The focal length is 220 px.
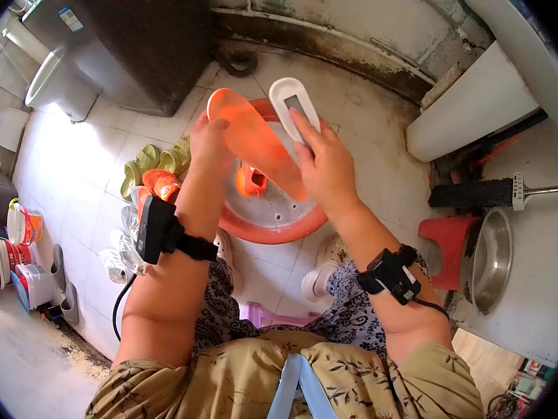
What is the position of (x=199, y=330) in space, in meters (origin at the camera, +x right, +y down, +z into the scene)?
(-0.126, 0.196, 0.290)

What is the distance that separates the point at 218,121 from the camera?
10.59 inches

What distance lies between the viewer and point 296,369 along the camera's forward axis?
7.93 inches

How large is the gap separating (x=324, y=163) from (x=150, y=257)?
0.745ft

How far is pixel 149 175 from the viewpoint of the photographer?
2.156 ft

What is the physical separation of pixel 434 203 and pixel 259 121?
89.6cm

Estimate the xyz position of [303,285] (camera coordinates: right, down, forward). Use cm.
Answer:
(8.9, 27.1, 73.3)

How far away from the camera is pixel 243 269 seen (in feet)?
2.450

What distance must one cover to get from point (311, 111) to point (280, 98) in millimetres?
47

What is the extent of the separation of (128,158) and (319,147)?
87.2 cm

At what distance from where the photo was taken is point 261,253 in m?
0.756

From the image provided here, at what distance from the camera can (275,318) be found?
0.729 meters

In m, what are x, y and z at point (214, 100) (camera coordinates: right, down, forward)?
(-0.094, -0.162, 0.279)

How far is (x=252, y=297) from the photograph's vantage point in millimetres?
741

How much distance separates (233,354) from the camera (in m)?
0.209

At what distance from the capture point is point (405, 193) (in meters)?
0.807
